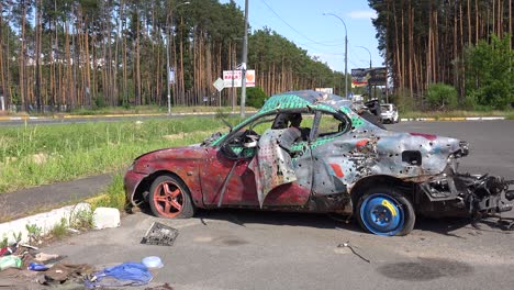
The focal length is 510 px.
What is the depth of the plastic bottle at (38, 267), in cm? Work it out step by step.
Endpoints: (28, 265), (49, 268)
Real size ~ 21.3 cm
Apparent size = sqrt((49 - 28)**2 + (268 - 265)**2) = 21 px
Depth = focal length * real size / apparent size = 510 * 21.3 / 21 = 517.3 cm
